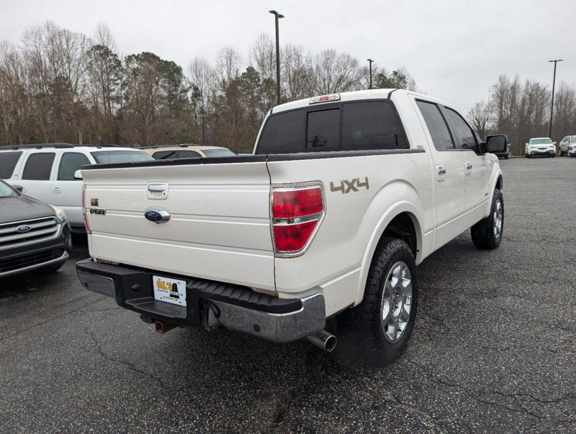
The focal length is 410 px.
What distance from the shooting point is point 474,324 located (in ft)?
11.1

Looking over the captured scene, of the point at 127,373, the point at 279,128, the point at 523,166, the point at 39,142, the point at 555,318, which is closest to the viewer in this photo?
the point at 127,373

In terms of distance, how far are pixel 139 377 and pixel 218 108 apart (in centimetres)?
3676

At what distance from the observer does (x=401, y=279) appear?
9.40 feet

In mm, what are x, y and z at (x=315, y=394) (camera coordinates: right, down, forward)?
(169, 1092, 2520)

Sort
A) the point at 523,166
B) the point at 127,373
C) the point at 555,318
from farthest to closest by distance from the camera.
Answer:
the point at 523,166, the point at 555,318, the point at 127,373

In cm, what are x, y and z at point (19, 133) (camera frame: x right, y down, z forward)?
(-1915, -595, 2928)

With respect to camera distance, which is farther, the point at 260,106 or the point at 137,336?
the point at 260,106

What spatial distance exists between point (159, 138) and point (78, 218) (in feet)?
103

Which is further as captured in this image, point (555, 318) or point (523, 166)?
point (523, 166)

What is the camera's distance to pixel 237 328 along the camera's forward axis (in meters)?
2.16

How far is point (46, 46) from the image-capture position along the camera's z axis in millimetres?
34281

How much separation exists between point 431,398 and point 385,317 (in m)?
0.53

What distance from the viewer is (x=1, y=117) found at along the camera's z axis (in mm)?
28312

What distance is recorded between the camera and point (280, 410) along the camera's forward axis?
7.81ft

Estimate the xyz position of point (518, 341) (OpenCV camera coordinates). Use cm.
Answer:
(171, 92, 305)

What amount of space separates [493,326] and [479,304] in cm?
48

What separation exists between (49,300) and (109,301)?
2.38 feet

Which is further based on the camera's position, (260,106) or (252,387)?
(260,106)

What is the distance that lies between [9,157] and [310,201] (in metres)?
7.77

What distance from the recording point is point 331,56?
141ft

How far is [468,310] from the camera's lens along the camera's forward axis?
3.65 meters

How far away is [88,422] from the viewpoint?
235 cm
